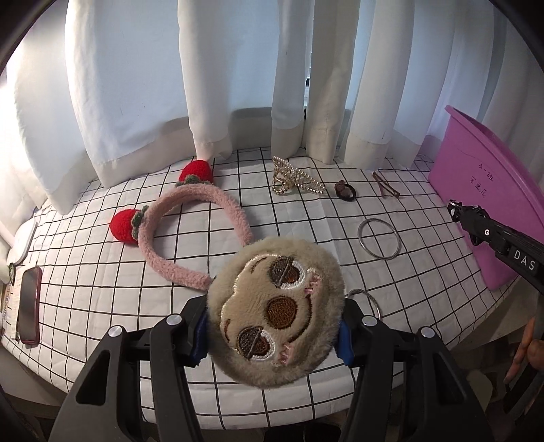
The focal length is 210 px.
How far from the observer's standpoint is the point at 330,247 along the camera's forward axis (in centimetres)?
26.7

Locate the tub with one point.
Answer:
[490,203]

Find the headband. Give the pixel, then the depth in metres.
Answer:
[190, 234], 0.275 metres

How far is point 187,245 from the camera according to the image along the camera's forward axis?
26.3cm

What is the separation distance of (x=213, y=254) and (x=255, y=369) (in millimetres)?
198

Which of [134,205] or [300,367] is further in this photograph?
[134,205]

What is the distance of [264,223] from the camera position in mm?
289

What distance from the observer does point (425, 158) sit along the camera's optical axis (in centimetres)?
43.1

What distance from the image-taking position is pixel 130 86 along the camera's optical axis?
218mm

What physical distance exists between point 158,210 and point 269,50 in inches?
12.56

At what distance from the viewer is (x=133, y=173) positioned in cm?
34.2

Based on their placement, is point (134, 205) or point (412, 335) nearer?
point (412, 335)

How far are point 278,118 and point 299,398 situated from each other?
15.18 inches

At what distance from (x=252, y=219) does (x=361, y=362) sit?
24.7 centimetres

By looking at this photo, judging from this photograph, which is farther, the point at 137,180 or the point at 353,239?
the point at 137,180

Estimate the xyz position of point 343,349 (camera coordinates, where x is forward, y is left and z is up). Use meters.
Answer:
(0.072, -0.029, -0.050)

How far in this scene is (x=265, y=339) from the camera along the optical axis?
0.250 ft

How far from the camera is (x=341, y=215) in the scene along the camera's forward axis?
30.2 centimetres

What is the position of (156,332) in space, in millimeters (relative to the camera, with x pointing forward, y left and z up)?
(66, 45, -41)
